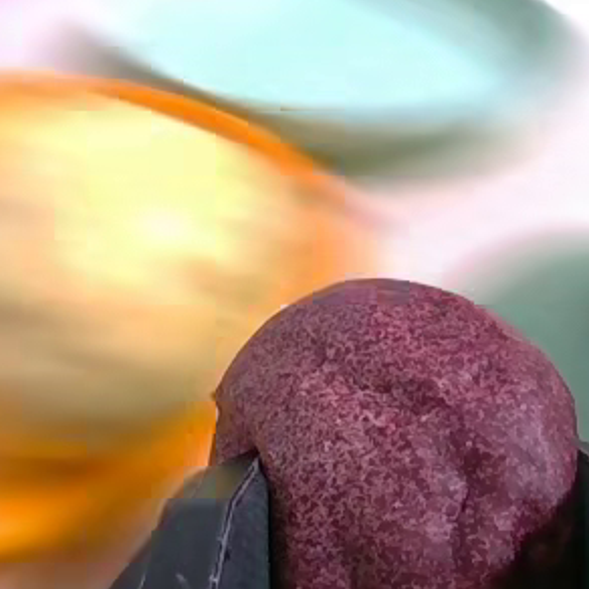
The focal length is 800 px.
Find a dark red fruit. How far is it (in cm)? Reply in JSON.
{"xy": [408, 503], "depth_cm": 8.9}
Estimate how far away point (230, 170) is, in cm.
15.6
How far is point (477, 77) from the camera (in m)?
0.347
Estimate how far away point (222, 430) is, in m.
0.112
